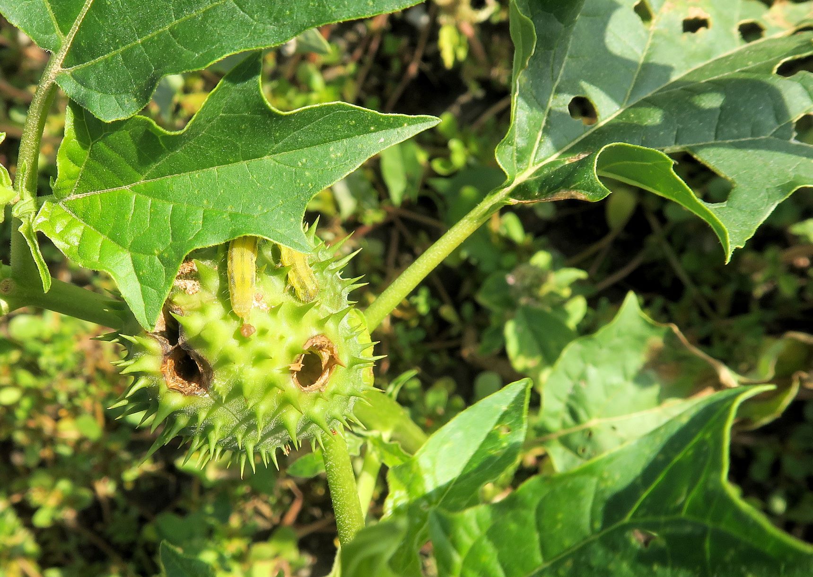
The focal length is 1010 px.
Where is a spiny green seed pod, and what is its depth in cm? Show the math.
Position in the image: (249, 359)
Opposite edges: (113, 405), (367, 330)
Apparent span = sqrt((367 - 113)**2 + (405 - 330)**2) = 265 px
True span ~ 4.2 cm
Depth = focal length * true span / apparent span = 1010 * 4.2 / 265 = 16.0 cm
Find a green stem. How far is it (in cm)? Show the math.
Position in the image: (31, 170)
Opposite edges: (18, 282), (52, 55)
Apparent span = sqrt((52 - 18)**2 + (282 - 55)**2) = 230 px
True span ~ 3.7 cm
Depth = focal length * true span / apparent span = 1010 * 3.7 / 230 = 16.2 cm
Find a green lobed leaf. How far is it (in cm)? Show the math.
Position in the image: (202, 180)
Opposite edges: (39, 228), (432, 118)
Apparent span = sqrt((432 - 39)**2 + (228 - 118)**2) = 408 px
True span ~ 6.3 cm
Depth = focal length * true span / apparent span = 1010 * 6.3 / 408 = 15.6 cm
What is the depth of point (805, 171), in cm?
18.1
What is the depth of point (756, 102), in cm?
19.2
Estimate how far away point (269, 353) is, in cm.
15.8
